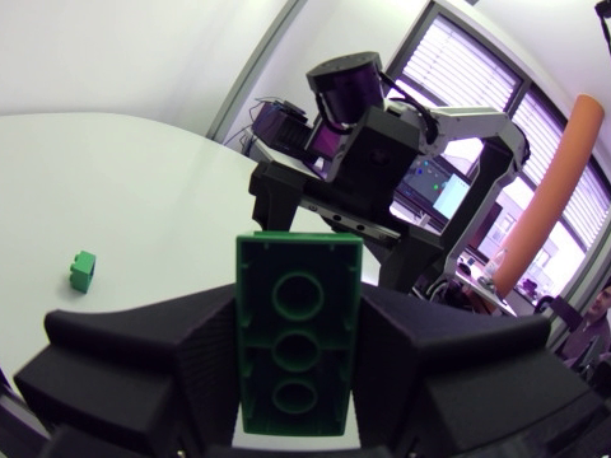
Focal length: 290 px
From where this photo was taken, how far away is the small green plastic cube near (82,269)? It's roughly 22.7 cm from the lens.
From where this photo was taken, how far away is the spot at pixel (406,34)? It's roughly 185.9 cm from the lens.
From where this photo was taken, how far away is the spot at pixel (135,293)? It's roughly 28.8 cm from the lens.
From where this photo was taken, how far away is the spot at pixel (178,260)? It's roughly 38.5 cm from the lens.
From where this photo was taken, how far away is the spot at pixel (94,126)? It's roughly 53.5 cm from the lens.
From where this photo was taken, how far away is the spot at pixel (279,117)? It's roughly 137.6 cm from the lens.
